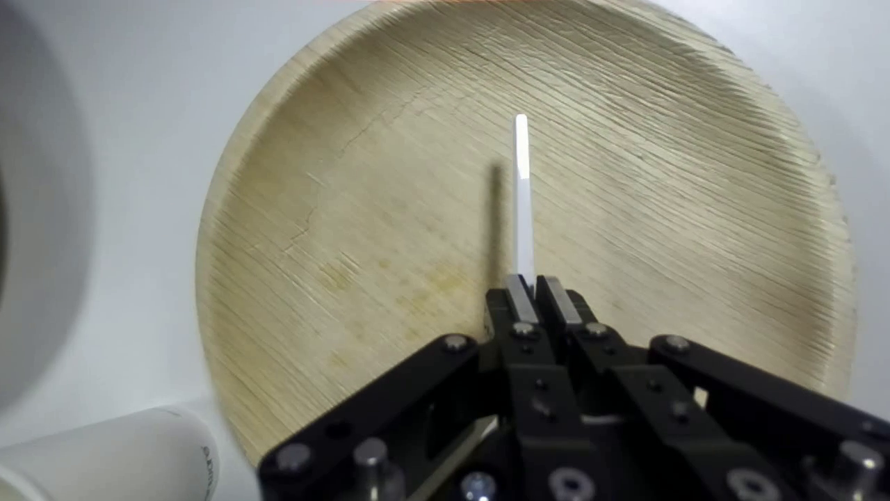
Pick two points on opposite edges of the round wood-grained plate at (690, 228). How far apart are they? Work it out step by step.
Physical span ≈ 24.0 cm
Opposite edges: (198, 246), (827, 173)
Apparent span = √((827 − 198)² + (246 − 173)²) = 633 px
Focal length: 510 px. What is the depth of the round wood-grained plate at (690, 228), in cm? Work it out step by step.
Distance = focal length × physical span / apparent span = 510 × 24.0 / 633 = 19.3 cm
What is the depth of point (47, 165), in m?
0.249
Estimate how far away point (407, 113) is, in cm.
21.4
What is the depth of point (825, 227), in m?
0.189
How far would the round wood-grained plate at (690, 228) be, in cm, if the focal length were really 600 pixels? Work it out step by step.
Distance = focal length × physical span / apparent span = 600 × 24.0 / 633 = 22.7 cm
